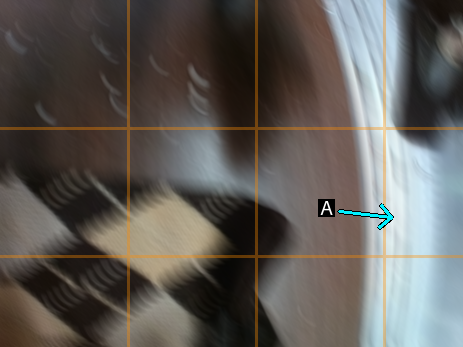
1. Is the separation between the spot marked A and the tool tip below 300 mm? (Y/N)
Y.
